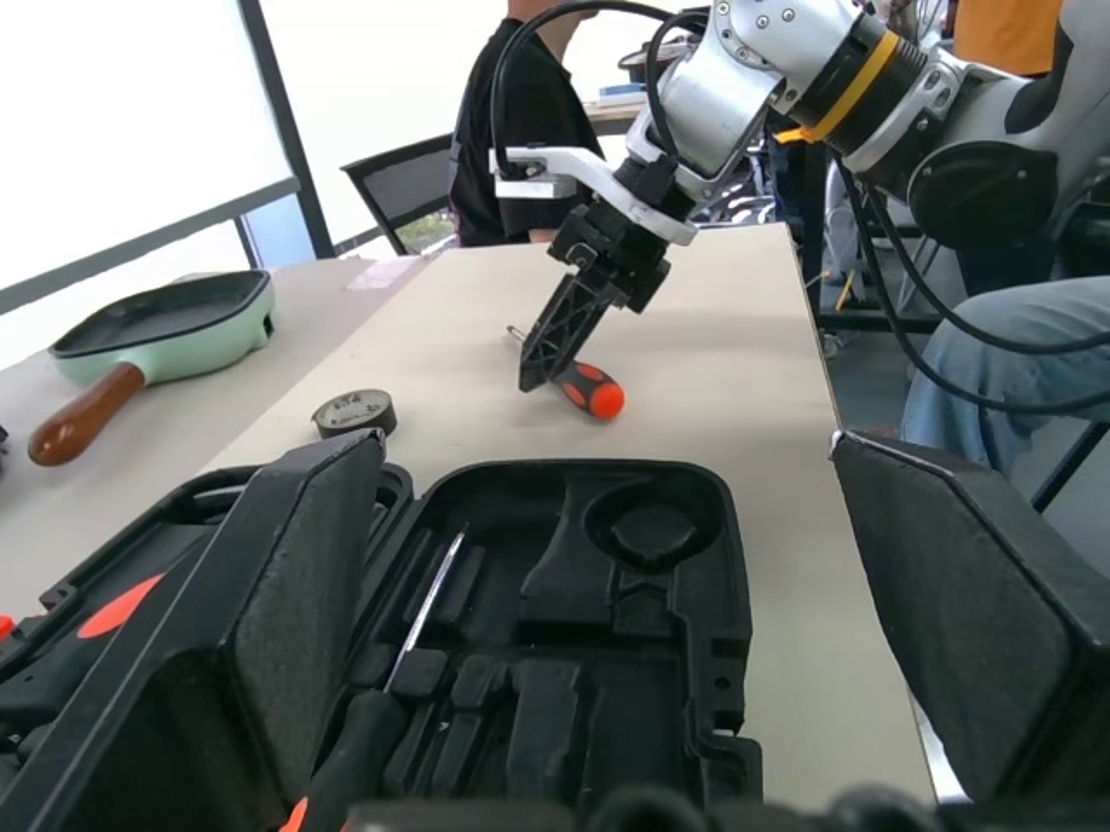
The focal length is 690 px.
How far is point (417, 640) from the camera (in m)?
0.250
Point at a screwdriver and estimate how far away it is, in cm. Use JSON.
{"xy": [587, 385], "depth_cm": 40.3}
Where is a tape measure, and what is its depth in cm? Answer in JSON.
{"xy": [365, 408], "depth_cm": 44.5}
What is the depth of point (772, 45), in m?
0.307
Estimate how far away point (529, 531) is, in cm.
30.5
